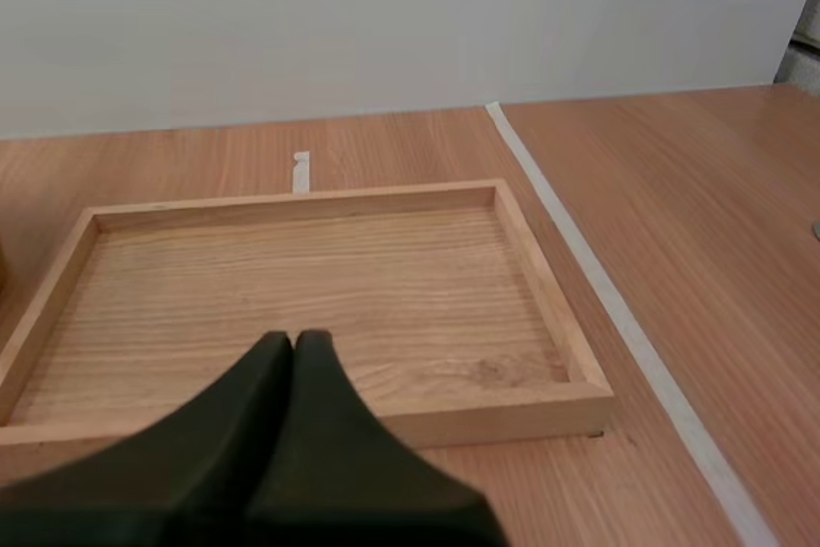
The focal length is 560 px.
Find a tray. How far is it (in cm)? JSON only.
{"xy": [285, 302], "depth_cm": 29.1}
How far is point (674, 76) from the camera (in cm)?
48.3
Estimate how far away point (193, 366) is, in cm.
26.0
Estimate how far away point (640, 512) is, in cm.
20.5
